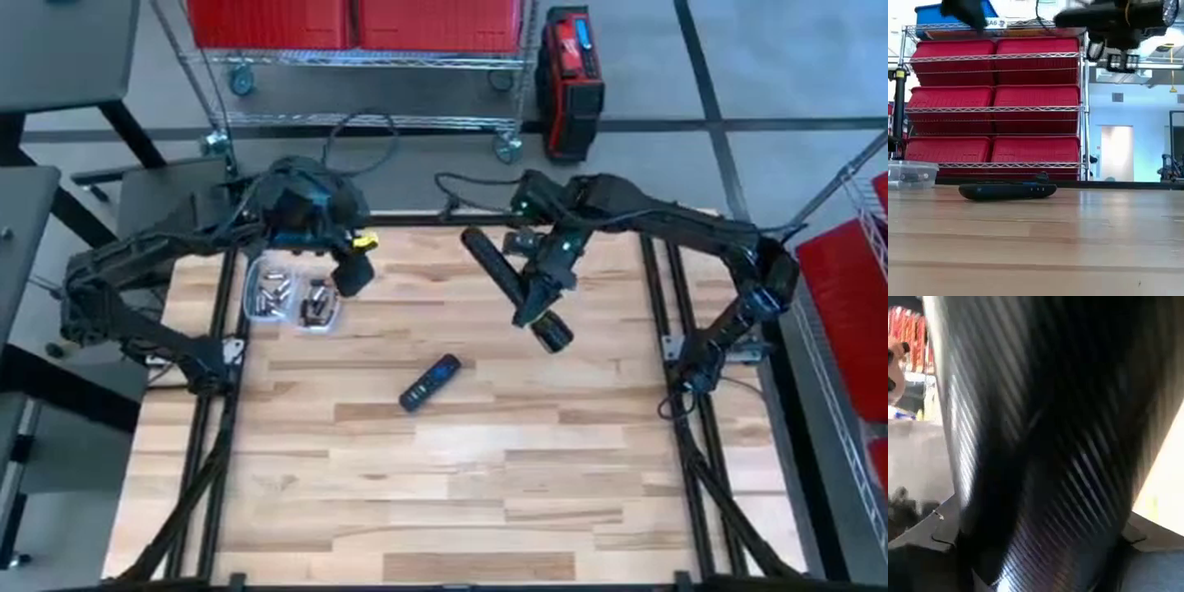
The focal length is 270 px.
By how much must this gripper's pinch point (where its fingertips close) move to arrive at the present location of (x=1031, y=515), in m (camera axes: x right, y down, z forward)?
(0.004, -0.004, -0.055)

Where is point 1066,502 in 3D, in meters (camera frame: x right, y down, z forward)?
(0.006, 0.011, 0.054)

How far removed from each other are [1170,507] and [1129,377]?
0.352 m

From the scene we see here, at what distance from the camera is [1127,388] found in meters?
0.044

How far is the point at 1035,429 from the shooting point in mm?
46

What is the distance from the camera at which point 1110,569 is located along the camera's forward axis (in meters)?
0.070

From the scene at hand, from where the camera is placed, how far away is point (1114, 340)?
39 mm

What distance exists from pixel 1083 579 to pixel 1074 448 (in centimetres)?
4.1

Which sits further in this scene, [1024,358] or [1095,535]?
[1095,535]

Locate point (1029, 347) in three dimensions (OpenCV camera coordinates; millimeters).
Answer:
(-1, -14, 39)

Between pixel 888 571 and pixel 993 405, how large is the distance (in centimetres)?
2.9

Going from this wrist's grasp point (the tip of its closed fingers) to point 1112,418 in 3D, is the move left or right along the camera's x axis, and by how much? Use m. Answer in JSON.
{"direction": "right", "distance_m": 0.017}

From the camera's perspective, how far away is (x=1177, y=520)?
1.117 ft

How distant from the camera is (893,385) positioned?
2.001ft

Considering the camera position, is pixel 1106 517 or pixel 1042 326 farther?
pixel 1106 517

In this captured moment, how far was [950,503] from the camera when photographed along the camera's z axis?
0.252ft

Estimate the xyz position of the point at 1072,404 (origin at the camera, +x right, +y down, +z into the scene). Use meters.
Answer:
(0.006, -0.006, 0.044)

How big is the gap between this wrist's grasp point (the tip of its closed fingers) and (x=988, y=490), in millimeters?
56

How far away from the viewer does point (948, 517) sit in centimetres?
6.7

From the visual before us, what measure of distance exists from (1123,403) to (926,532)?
0.163 feet

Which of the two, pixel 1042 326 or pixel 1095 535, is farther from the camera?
pixel 1095 535

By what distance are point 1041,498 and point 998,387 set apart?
0.076 feet

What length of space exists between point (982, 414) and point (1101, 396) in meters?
0.020

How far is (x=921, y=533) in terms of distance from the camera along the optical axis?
2.30 inches
